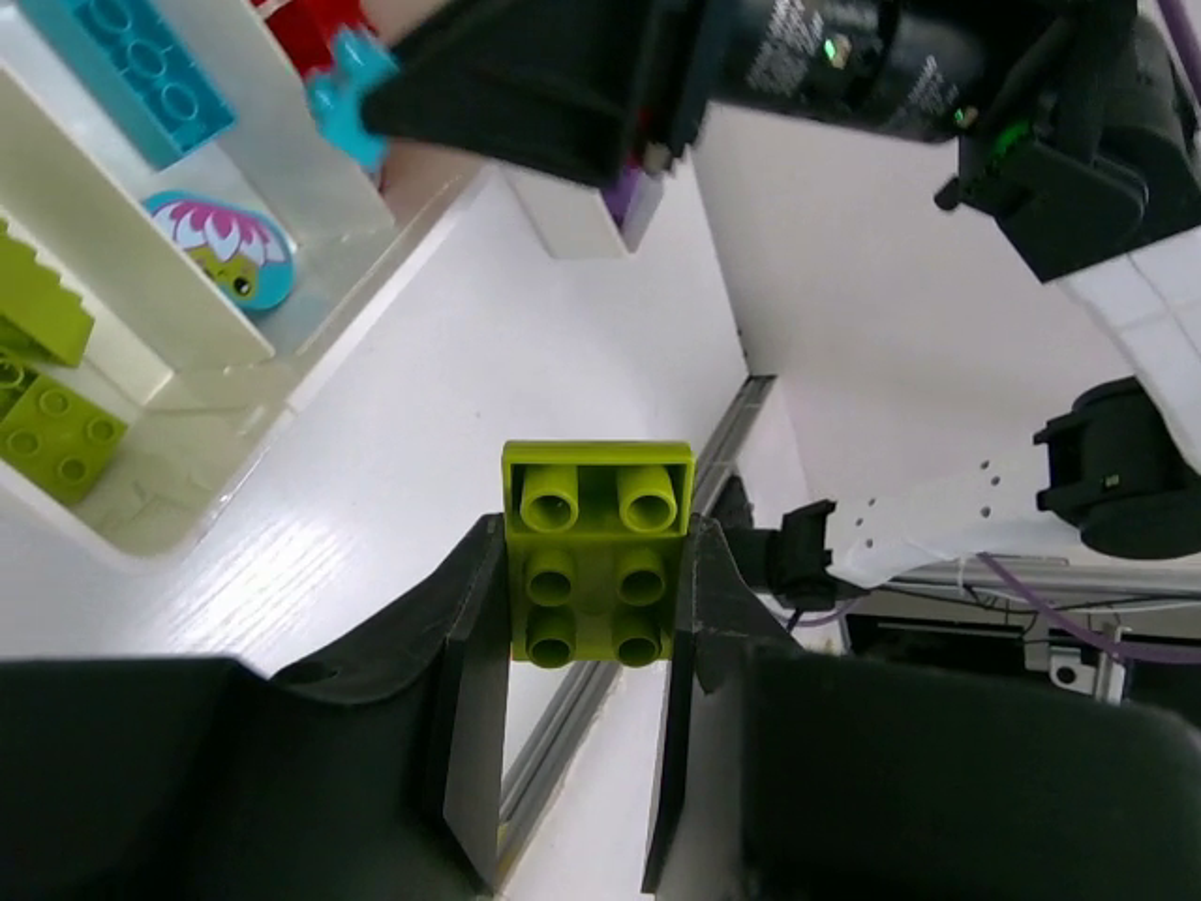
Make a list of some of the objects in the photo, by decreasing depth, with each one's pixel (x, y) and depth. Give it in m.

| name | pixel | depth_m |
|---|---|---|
| turquoise toy piece | [243, 252] | 0.282 |
| white divided tray | [203, 391] | 0.269 |
| blue toy brick | [130, 61] | 0.259 |

